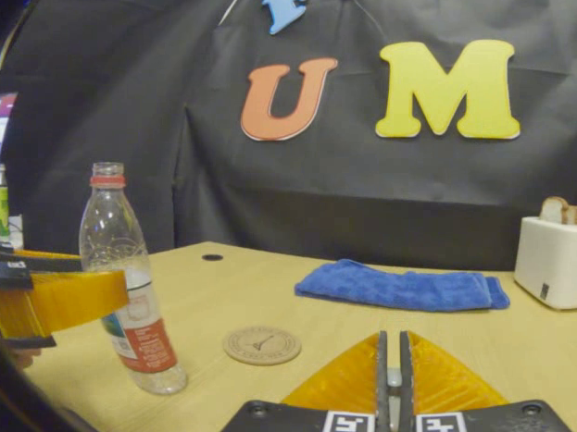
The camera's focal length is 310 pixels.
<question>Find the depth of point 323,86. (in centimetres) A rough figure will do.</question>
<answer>85 centimetres</answer>
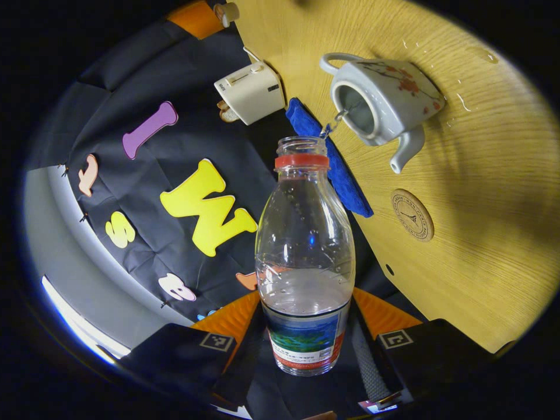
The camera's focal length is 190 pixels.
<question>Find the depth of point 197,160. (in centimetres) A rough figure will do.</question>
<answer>61 centimetres</answer>
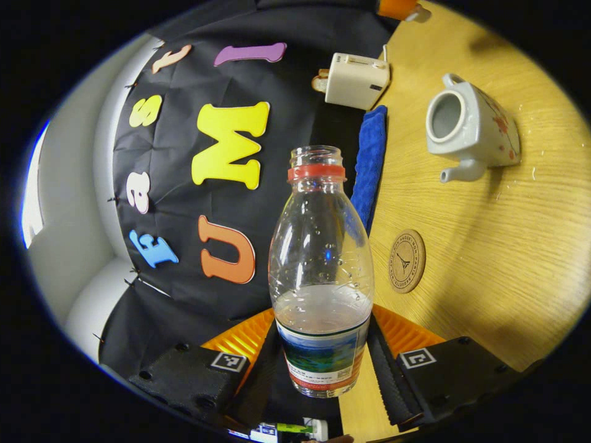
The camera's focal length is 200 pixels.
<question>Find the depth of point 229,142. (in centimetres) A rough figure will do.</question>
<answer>60 centimetres</answer>
